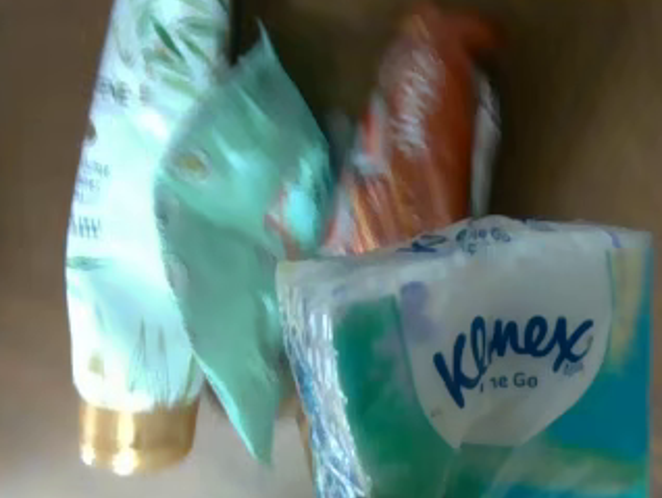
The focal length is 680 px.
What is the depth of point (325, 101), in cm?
22.9
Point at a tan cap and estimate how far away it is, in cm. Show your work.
Pixel: (132, 442)
Opposite edges: (83, 439), (193, 435)
Size in pixels = sqrt((193 - 83)**2 + (439 - 435)**2) = 110 px
True size ~ 4.3 cm
Distance from the camera = focal length * true size / size in pixels = 680 * 4.3 / 110 = 26.6 cm
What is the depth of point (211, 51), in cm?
23.2
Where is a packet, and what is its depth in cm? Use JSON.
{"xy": [465, 332], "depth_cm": 8.4}
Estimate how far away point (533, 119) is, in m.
0.182
